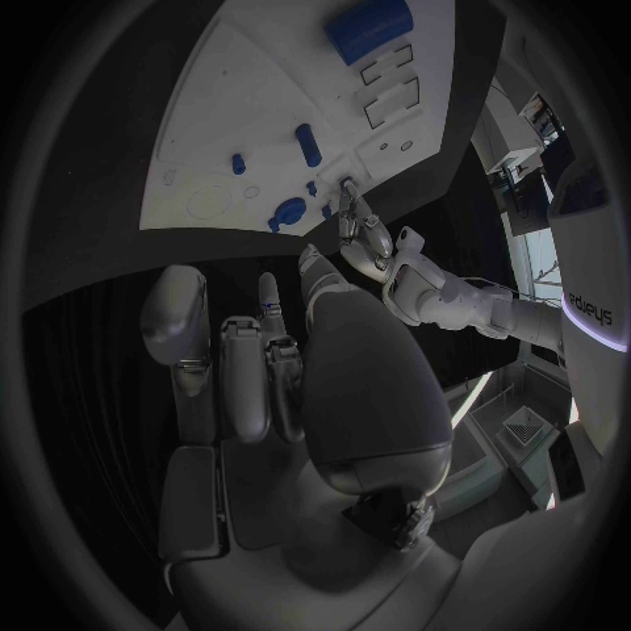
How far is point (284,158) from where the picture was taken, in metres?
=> Looks like 0.181m.
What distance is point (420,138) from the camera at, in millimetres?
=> Somewhere near 205mm.
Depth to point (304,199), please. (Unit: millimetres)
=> 304mm from the camera.
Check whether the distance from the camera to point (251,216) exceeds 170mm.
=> Yes.
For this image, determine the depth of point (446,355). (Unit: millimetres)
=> Point (446,355) sits about 1037mm away.
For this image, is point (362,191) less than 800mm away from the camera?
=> Yes.
